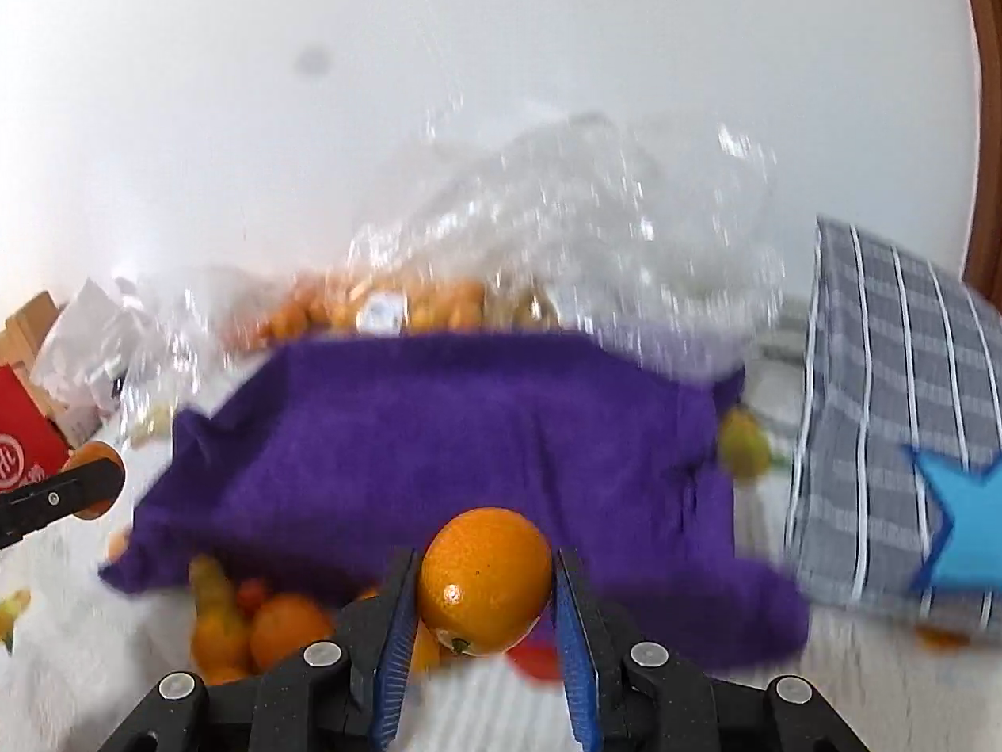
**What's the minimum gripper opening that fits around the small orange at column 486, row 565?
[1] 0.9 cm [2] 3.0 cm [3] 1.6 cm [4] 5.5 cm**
2

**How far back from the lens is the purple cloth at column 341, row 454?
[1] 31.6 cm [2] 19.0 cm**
1

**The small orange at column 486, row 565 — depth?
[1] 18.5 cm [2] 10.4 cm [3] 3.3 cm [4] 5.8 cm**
2

